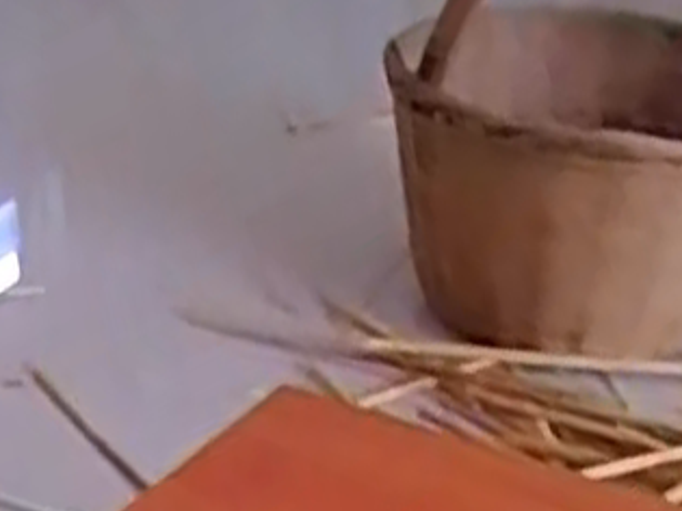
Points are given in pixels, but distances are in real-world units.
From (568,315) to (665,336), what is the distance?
0.294 ft

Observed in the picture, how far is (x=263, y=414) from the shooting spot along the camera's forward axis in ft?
3.095

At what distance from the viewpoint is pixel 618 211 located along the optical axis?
1.413m

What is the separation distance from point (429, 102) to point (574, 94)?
354 mm

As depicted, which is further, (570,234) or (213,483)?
(570,234)

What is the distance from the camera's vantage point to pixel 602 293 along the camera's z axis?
145.6 centimetres

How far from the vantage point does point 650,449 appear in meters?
1.316

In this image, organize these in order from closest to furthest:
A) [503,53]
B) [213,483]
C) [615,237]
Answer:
[213,483] → [615,237] → [503,53]

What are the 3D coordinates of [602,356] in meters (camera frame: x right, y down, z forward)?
(0.239, 0.093, 1.494)

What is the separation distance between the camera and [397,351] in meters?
1.488

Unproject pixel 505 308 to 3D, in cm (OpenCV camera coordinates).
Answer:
(15.4, 5.0, 152.2)

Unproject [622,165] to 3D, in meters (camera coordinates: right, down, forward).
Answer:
(0.238, -0.076, 1.390)

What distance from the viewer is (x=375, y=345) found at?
1.506m

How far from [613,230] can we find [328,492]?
1.909 ft

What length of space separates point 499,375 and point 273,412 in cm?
54.5

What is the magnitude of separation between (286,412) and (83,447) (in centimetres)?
62.0

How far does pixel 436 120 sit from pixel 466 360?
221 mm

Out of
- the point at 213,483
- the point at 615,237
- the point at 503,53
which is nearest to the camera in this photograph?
the point at 213,483

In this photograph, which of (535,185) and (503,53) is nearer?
(535,185)

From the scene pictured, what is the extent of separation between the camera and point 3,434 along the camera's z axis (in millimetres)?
1501

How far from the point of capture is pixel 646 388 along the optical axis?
1.487 m

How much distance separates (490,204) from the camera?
1470mm
